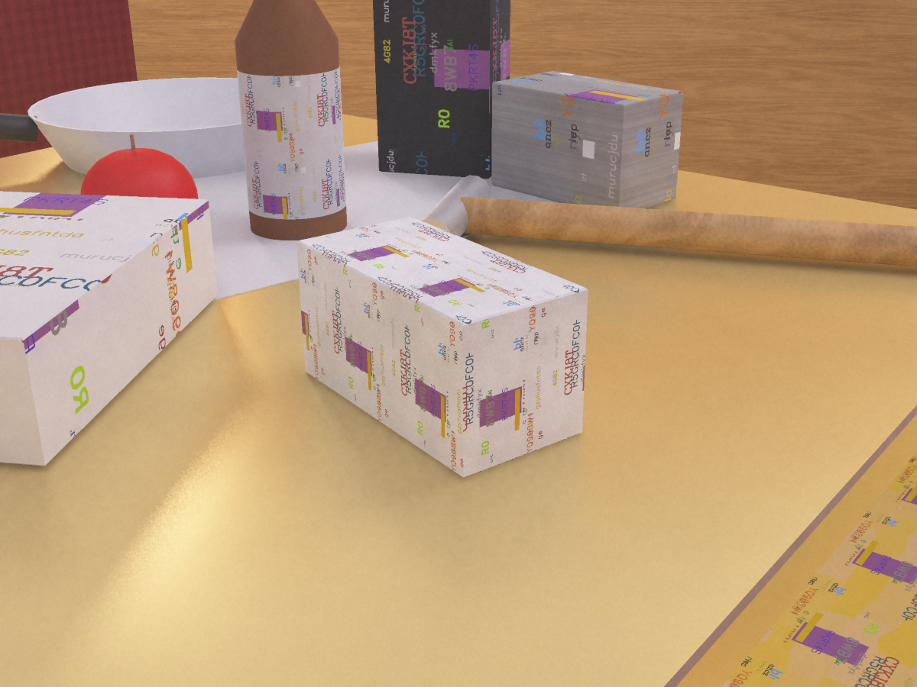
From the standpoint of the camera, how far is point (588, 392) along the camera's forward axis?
0.538 metres

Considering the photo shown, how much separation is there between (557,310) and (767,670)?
130.9cm

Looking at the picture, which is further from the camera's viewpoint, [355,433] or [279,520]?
[355,433]

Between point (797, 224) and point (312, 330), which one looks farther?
point (797, 224)

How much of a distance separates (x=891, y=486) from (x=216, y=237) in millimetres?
1672

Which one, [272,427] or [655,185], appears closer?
[272,427]

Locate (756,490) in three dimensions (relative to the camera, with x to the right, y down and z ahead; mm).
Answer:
(121, 60, 454)

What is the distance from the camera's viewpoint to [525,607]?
0.384 metres

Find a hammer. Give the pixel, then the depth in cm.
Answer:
(671, 228), 71.8 cm

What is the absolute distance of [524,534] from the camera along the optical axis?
0.425 metres

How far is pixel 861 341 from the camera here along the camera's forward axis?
0.593 metres

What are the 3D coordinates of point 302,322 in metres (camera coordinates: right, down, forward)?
(-0.077, -0.010, 0.550)

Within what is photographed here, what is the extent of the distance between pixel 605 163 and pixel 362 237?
30.7 cm

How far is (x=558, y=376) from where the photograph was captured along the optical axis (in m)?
0.479

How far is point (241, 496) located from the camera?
452mm

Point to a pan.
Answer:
(140, 115)

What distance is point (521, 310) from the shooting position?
45.3 cm

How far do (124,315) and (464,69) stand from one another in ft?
1.384

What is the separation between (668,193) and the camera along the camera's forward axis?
0.835 m
